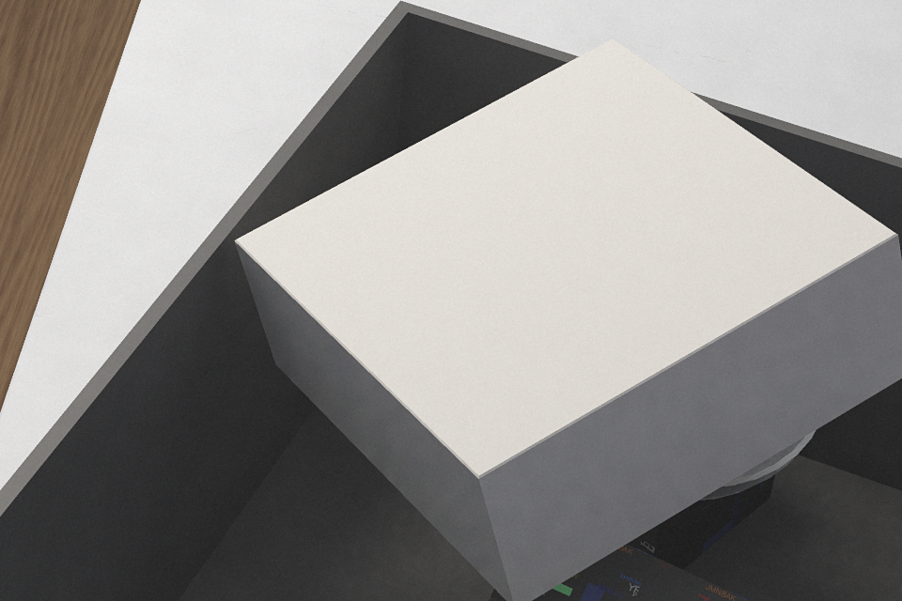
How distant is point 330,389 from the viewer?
1271mm

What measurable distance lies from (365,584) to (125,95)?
1.488 feet

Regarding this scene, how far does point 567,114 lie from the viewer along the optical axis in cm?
131.5

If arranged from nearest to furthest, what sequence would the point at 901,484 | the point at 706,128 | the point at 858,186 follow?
the point at 706,128
the point at 858,186
the point at 901,484

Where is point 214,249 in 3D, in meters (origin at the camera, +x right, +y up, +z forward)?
(-0.114, 0.025, 1.286)

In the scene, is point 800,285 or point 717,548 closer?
point 800,285

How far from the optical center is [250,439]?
4.692 feet

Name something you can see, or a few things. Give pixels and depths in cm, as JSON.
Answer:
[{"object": "box", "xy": [577, 314], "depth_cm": 119.4}]

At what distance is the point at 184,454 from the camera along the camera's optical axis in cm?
133.8

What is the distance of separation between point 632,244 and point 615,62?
0.15 meters

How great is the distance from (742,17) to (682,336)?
727 mm

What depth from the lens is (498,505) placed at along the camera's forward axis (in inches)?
44.82

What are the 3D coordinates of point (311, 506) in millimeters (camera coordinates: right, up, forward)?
(-77, -113, 1463)

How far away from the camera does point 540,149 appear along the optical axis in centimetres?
129.7

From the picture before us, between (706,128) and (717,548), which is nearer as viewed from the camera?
(706,128)

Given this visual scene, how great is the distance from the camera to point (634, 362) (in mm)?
1160

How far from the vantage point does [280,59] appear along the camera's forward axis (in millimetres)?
1776

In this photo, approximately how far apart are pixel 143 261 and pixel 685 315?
0.52 meters
